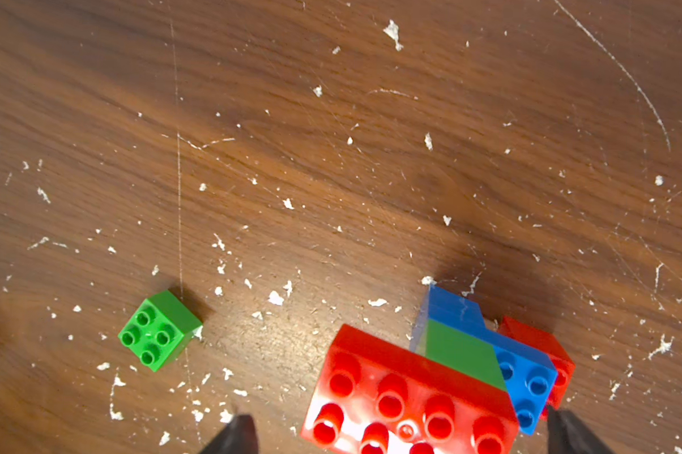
On which side of the green block at pixel [162, 326], right or left as the camera sees it, should a brace go so it doesn't tip when the gripper pulls it sideways? Answer: right
If the long red lego brick at pixel [400, 413] were perfectly sharp in this shot, would any blur on the green block at pixel [162, 326] come from it being behind the focus or in front of the focus? Answer: behind the focus
Would the centre of the photo get closer to the green block at pixel [162, 326] if the green block at pixel [162, 326] were nudged slightly rightward? Answer: yes
